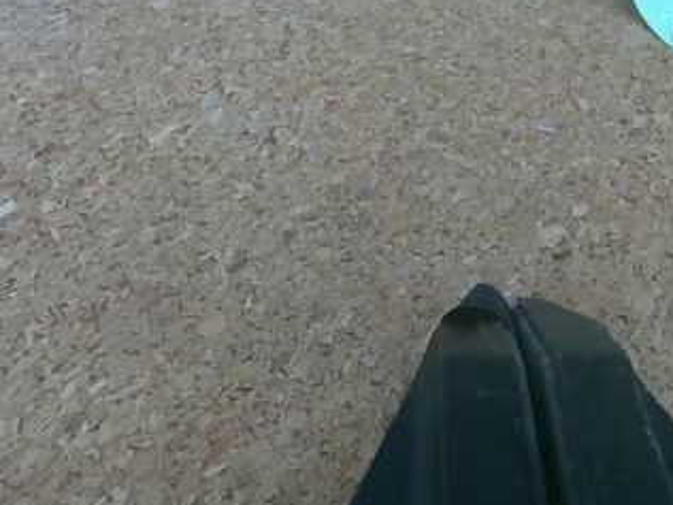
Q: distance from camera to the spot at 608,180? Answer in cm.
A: 12.5
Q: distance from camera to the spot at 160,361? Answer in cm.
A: 10.8
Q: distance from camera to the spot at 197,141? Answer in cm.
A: 13.4
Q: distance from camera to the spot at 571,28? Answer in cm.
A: 15.0
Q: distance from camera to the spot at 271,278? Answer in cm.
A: 11.6
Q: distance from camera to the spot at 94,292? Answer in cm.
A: 11.5
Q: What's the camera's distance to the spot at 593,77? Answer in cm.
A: 14.1
